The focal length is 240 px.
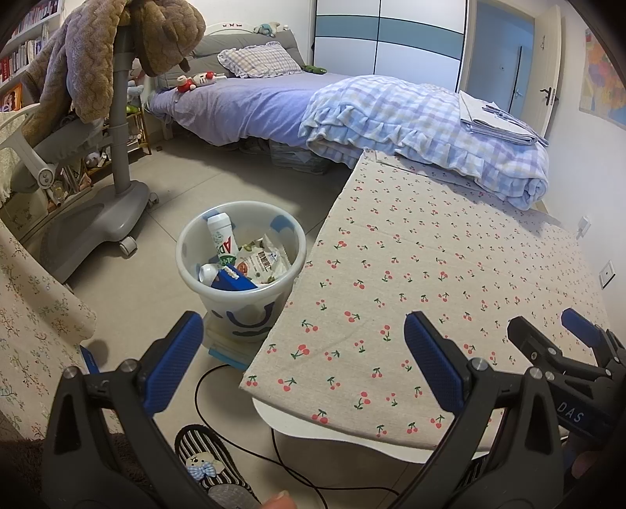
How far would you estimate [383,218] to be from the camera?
368 millimetres

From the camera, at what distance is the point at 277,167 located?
1.11 metres

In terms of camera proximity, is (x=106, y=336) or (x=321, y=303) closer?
(x=321, y=303)

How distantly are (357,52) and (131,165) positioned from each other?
2.41 metres

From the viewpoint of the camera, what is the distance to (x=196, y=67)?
1.15m

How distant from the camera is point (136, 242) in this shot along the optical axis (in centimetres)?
72.6

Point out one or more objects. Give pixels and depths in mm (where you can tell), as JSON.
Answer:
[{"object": "blue carton", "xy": [231, 283], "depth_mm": 292}, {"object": "black cable", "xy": [203, 419]}, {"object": "white trash bin", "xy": [188, 270]}, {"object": "white bottle", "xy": [222, 239], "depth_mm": 352}, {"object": "grey wheeled stand", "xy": [114, 188], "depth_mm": 785}, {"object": "striped slipper", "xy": [207, 466]}]

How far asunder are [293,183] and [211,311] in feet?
2.59

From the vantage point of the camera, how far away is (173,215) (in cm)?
83.9

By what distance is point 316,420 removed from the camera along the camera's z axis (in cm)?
16.3

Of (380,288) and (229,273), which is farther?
(229,273)

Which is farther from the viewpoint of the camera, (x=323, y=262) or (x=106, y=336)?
(x=106, y=336)

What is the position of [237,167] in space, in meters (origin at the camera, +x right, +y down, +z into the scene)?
(-0.325, -0.392, 1.118)

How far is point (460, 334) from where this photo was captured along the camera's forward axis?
0.734 feet

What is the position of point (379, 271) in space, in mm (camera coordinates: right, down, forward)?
(95, 32, 290)

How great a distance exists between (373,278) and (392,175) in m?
0.30

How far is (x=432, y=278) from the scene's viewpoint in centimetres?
28.4

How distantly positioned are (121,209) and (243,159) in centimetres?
68.0
